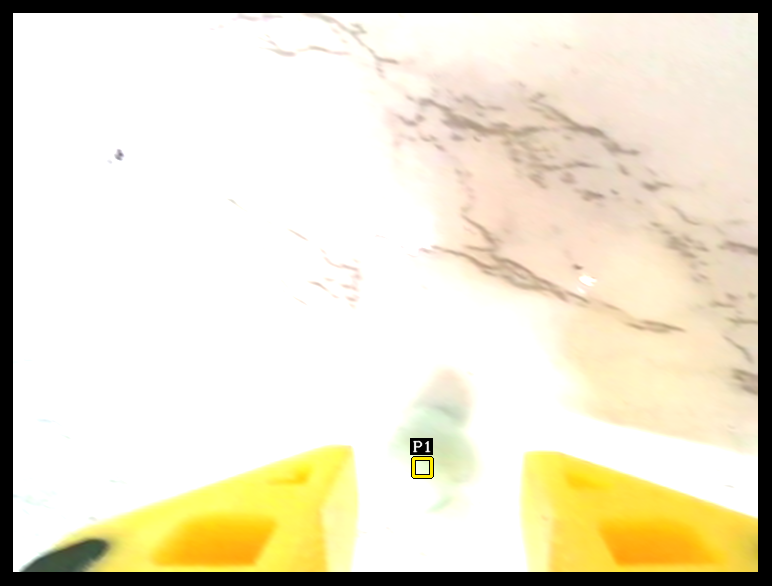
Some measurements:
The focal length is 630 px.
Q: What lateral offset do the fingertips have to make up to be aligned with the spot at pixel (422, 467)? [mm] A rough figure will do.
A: Left: 3 mm.
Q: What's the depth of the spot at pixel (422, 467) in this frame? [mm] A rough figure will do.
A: Approximately 115 mm.
